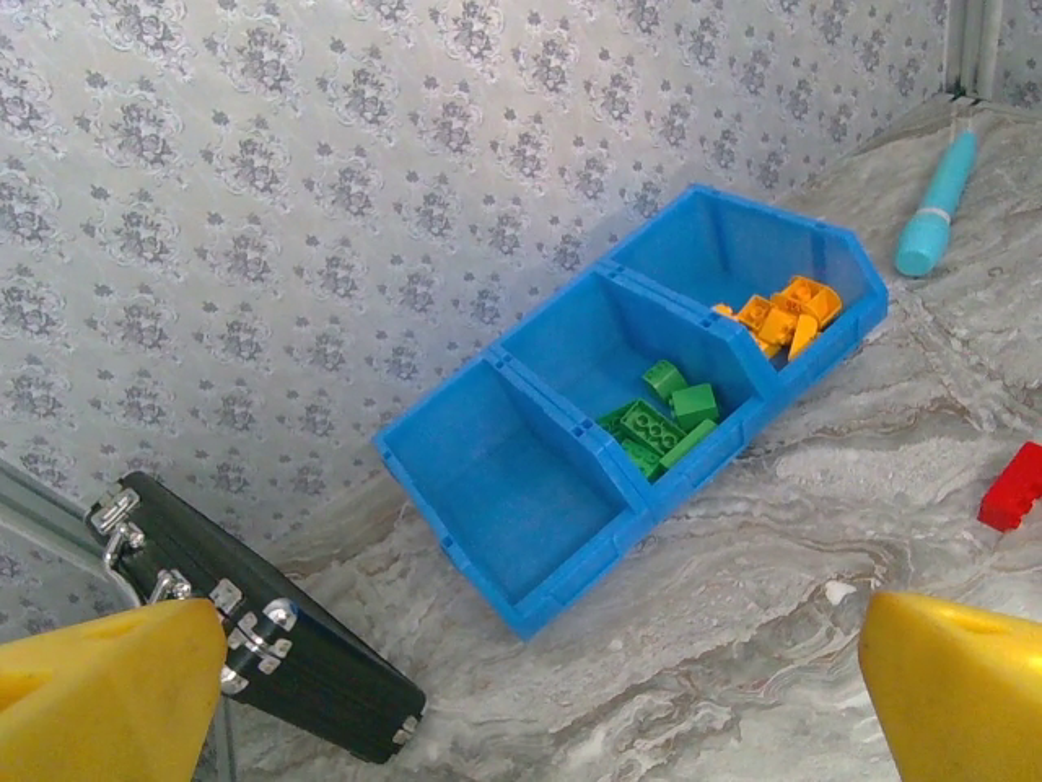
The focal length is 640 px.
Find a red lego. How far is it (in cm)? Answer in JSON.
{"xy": [1015, 489], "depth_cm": 45.9}
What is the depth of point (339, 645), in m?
0.456
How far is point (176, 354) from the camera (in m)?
0.620
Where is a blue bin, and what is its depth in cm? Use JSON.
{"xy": [533, 500], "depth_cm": 65.6}
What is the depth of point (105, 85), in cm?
48.8
